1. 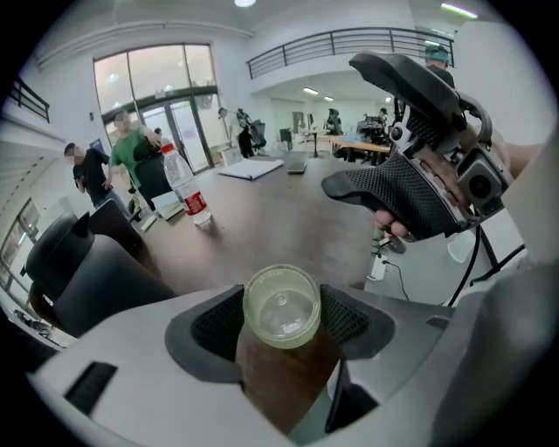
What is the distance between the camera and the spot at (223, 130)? 3.66 m
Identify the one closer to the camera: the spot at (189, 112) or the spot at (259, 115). The spot at (189, 112)
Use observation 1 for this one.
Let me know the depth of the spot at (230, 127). 3.67 m
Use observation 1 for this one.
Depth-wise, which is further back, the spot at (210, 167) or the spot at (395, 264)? The spot at (210, 167)
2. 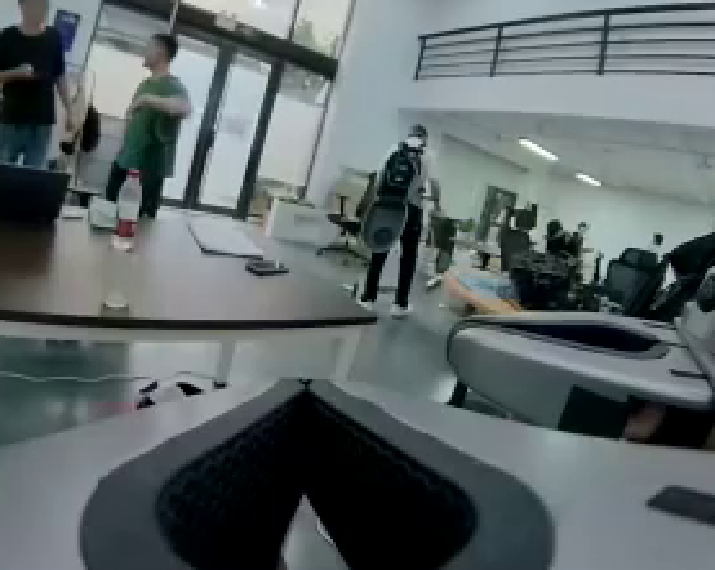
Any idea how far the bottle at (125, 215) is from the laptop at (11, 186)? 0.33 m
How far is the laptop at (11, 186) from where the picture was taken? 0.77 m
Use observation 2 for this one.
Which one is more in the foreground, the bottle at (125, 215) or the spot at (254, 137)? The bottle at (125, 215)
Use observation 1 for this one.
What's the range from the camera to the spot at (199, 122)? 3.03 m
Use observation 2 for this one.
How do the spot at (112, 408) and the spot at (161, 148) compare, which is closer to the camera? The spot at (112, 408)
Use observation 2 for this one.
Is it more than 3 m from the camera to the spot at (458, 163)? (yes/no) Yes
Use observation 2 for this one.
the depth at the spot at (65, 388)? 1.40 m
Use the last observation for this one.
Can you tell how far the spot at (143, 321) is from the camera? 0.69 m
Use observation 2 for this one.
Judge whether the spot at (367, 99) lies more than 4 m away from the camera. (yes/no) Yes
